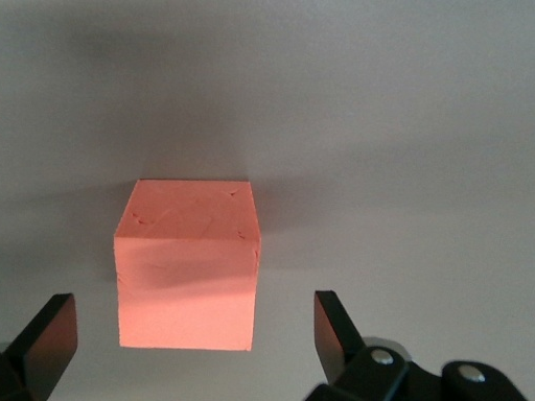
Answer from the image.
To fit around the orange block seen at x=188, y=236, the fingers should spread 6 centimetres.
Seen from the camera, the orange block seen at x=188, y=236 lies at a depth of 17 centimetres.
